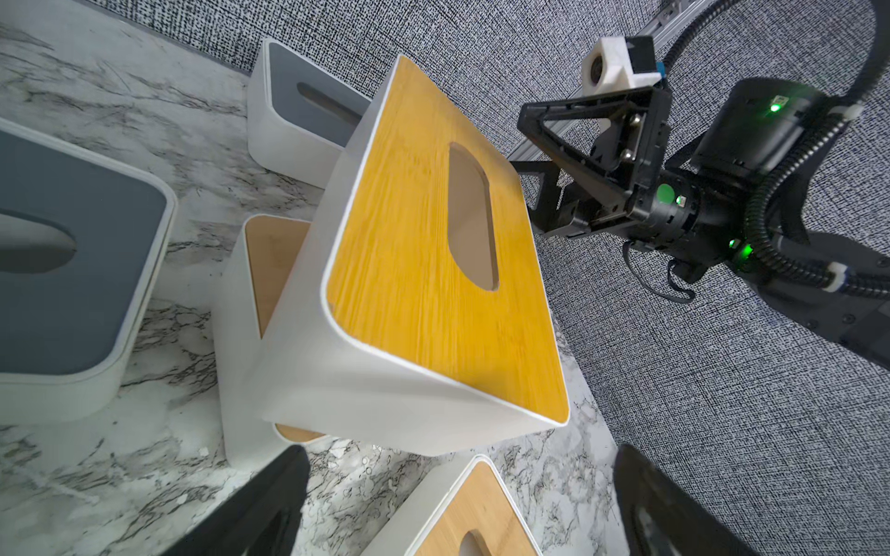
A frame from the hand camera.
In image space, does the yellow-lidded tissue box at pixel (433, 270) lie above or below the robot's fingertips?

The yellow-lidded tissue box at pixel (433, 270) appears above the robot's fingertips in the frame.

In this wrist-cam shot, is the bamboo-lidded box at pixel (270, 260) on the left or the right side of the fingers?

Looks like left.

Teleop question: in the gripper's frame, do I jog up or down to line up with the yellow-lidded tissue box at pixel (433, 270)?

Shift up.

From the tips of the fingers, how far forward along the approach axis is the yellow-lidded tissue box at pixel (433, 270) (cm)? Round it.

Close to 6 centimetres.

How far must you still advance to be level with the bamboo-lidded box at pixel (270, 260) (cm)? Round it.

Estimated 10 centimetres.

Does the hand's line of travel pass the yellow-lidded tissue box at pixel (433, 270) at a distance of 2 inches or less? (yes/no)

Yes

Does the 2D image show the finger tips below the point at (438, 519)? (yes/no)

No.

